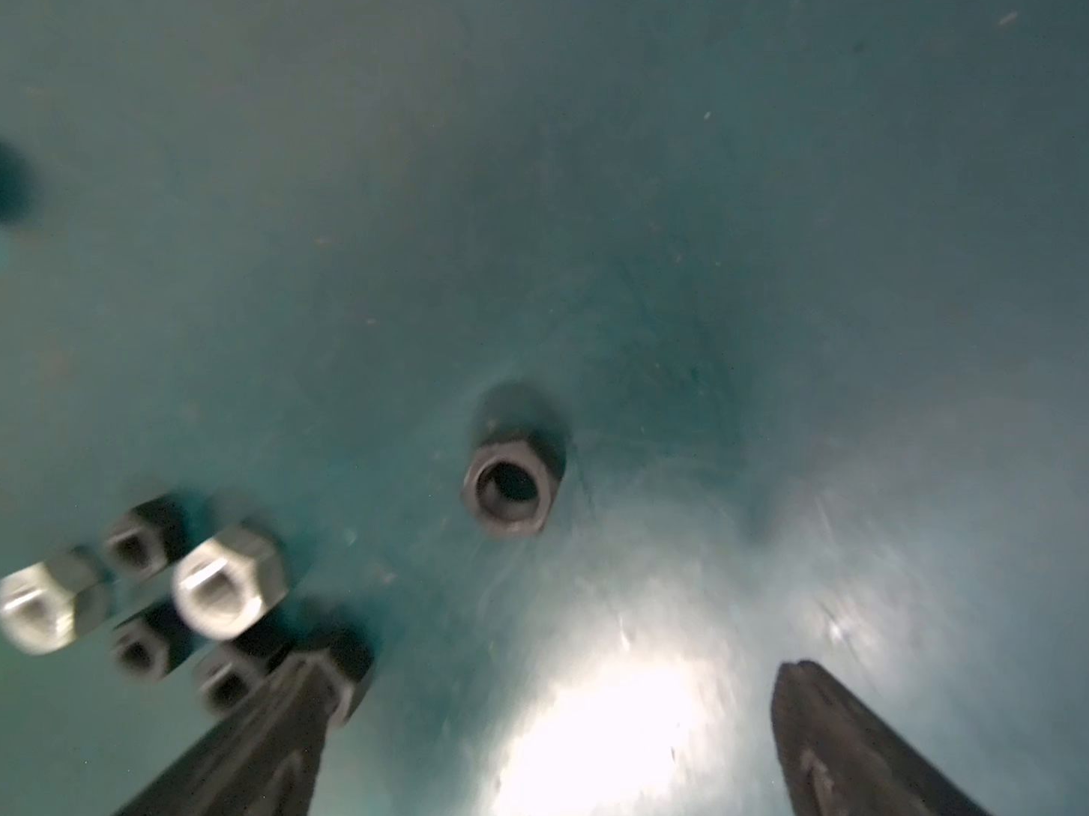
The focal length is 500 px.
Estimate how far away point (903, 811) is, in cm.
6.3
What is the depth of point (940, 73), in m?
0.095
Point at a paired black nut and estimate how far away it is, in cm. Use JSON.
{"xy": [151, 646], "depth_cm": 14.5}
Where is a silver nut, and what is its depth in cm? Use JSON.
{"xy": [231, 580], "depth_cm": 13.7}
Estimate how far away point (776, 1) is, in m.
0.097
